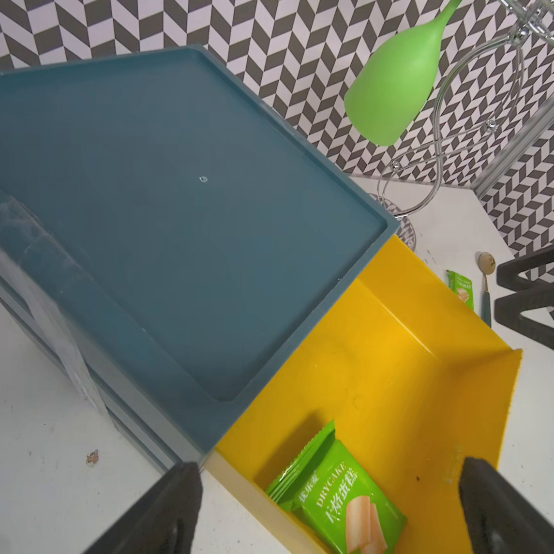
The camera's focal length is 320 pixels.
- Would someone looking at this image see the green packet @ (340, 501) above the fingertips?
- No.
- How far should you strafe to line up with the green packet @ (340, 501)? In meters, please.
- Right 0.021 m.
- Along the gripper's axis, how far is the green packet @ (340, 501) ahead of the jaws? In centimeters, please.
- 6.3 cm.
